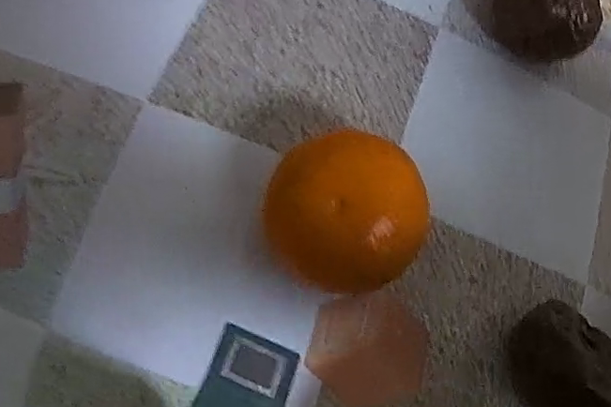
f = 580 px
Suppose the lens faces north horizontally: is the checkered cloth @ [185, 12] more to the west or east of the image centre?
West
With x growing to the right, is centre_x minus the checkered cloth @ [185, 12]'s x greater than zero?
Yes
